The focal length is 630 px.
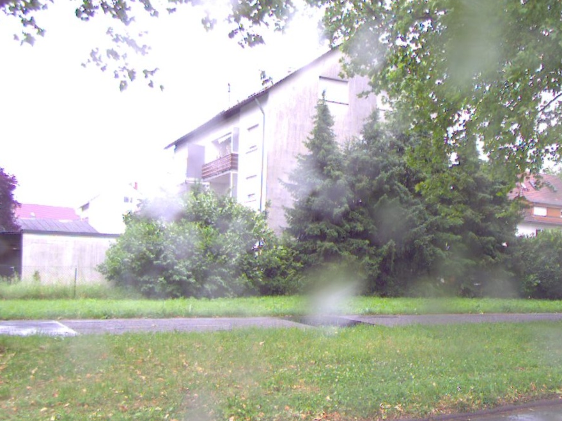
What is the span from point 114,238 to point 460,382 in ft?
64.9

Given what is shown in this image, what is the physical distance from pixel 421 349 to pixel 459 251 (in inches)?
985

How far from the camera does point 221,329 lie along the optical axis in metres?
10.8

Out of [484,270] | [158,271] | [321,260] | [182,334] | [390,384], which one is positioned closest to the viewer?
[390,384]

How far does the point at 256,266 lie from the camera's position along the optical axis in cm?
2920

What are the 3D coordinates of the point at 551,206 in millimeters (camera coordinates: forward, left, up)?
(68920, -29797, 420)

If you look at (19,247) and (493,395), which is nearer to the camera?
(493,395)

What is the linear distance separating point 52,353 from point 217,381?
2344mm

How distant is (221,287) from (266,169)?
35.5 feet

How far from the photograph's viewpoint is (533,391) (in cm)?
744

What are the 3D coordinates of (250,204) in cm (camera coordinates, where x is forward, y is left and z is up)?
(3013, 143, 27)

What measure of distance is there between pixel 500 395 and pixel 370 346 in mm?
2752

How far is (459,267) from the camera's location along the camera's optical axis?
106 feet

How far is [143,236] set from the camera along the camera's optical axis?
24158mm

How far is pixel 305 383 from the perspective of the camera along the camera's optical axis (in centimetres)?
704

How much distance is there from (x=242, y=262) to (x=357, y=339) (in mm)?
16116

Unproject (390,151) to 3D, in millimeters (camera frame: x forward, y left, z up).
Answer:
(32346, -5600, 2879)

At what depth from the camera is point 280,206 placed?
3475 cm

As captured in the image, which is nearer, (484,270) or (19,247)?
(19,247)

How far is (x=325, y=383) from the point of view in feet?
22.9

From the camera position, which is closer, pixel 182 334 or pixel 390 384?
pixel 390 384

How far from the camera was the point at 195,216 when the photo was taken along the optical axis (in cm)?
2689

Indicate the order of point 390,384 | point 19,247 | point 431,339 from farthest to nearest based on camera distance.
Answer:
point 19,247, point 431,339, point 390,384
